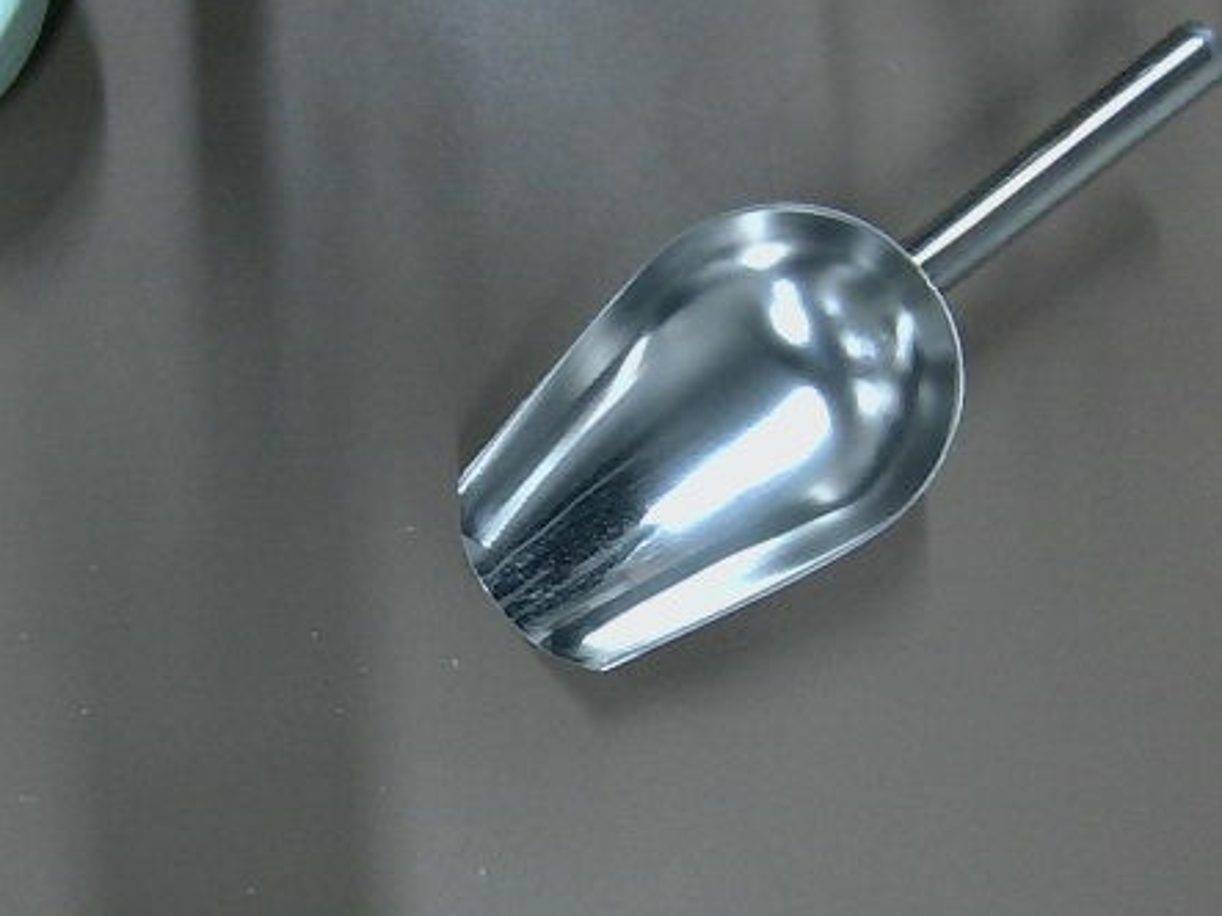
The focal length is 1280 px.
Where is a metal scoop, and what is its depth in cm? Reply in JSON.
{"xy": [754, 412], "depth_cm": 36.2}
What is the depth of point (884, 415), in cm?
35.3
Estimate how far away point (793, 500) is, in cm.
36.0
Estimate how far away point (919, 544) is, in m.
0.377
